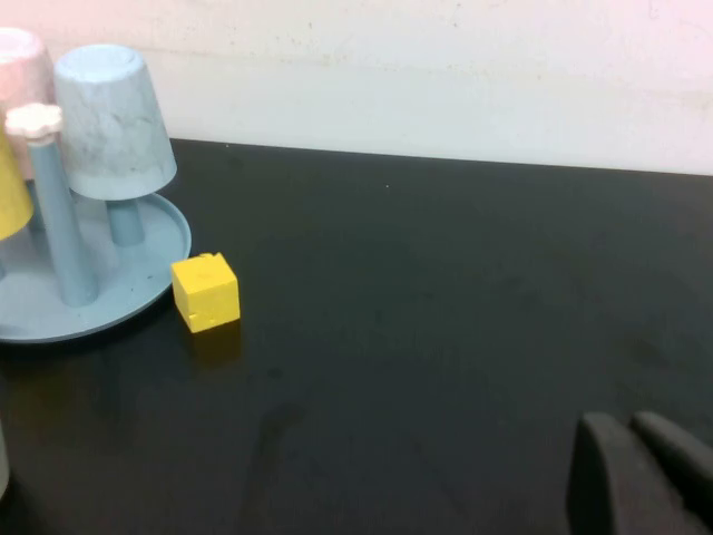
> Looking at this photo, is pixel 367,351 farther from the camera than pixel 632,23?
no
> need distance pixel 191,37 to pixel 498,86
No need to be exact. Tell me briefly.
approx 228 mm
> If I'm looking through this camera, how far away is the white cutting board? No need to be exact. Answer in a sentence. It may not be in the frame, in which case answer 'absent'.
absent
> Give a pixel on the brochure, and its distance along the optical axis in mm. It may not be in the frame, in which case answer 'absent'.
absent
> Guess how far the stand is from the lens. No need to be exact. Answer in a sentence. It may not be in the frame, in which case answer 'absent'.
The camera is 406 mm from the stand.
